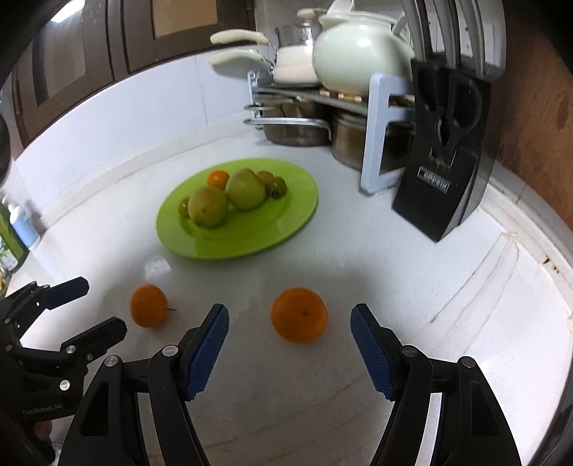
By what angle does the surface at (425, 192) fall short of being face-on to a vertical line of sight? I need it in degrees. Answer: 83
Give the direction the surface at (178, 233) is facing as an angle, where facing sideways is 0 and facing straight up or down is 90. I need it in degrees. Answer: 74
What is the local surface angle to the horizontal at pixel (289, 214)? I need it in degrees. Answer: 19
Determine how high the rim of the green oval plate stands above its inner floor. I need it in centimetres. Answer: 1.5
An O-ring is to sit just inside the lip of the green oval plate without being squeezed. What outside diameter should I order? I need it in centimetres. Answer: 19.9
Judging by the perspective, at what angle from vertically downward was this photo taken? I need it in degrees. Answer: 47
